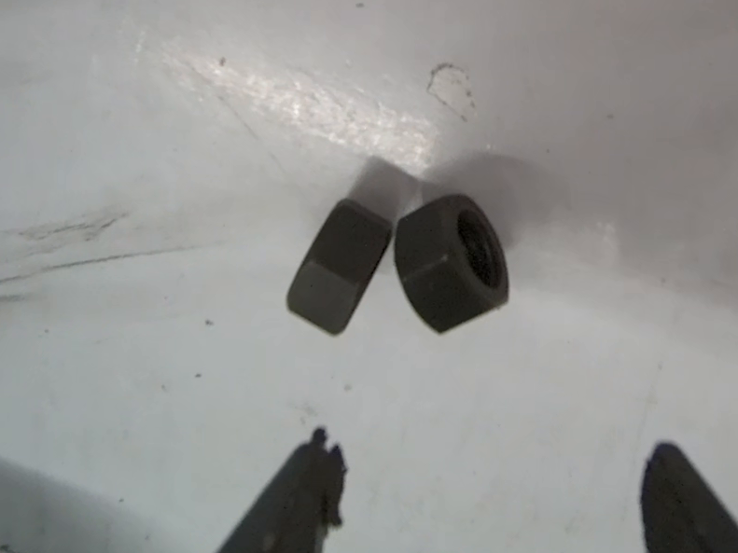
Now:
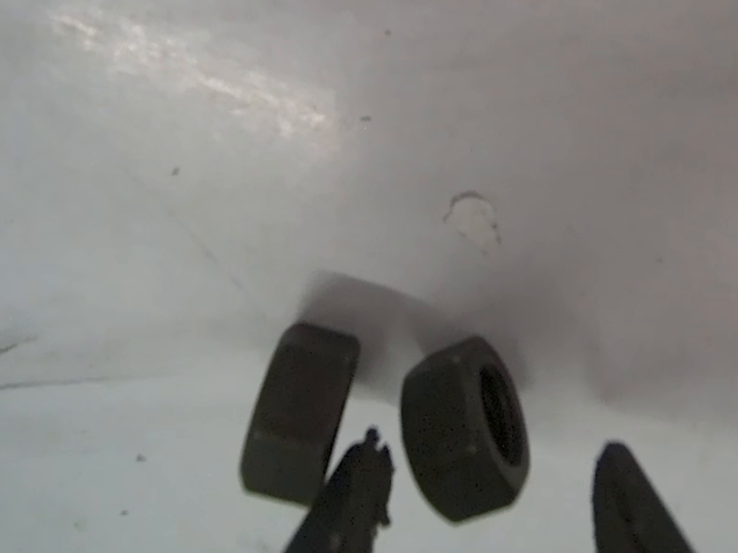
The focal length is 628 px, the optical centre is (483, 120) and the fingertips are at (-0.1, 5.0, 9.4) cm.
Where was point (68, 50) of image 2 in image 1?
out of view
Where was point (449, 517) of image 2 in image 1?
[433, 325]
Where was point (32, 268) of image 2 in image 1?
[124, 151]
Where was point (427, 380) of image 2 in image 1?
[412, 218]
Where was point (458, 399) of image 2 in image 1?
[437, 228]
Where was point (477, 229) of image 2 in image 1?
[454, 97]
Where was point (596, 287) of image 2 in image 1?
[560, 146]
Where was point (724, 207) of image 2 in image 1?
[658, 63]
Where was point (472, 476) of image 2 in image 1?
[449, 282]
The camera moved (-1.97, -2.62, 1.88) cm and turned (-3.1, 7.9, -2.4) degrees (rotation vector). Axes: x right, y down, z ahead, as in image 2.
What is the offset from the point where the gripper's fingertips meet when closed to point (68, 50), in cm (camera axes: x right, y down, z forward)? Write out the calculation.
In image 1: out of view, so can't triangulate
Estimated depth ≈ 8.5 cm
Right of the camera = (x - centre x) × depth / focal length = (68 - 483) × 8.5 / 628 = -5.6 cm
Down from the camera = (y - centre y) × depth / focal length = (50 - 120) × 8.5 / 628 = -0.9 cm
From the fingertips = (right, down, depth) - fingertips = (-5.6, -0.9, 8.5) - (-0.1, 5.0, 9.4) = (-5.5, -5.9, -0.9) cm
Is that point where the fingertips would close? no
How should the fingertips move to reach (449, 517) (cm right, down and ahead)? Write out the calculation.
In image 1: (433, 325)
Lens distortion: small
With the camera's turn undone = (433, 325) rotated by (3.1, -7.9, 2.4) degrees = (338, 288)
Disparity in y = 288 - 517 = -229 px
Pixels from centre = 288 - 120 = 168 px
Depth = (focal length × move down - pixels from centre × move ahead) / disparity = (628 × (-2.62) - 168 × 1.88) / (-229) = (-1645.36 - 315.84) / (-229) = -1961.2 / (-229) = 8.6 cm
Right of the camera ≈ -0.5 cm
Down from the camera ≈ 5.1 cm
From the fingertips = (right, down, depth) - fingertips = (-0.5, 5.1, 8.6) - (-0.1, 5.0, 9.4) = (-0.4, 0.1, -0.8) cm
Is that point where the fingertips would close? yes
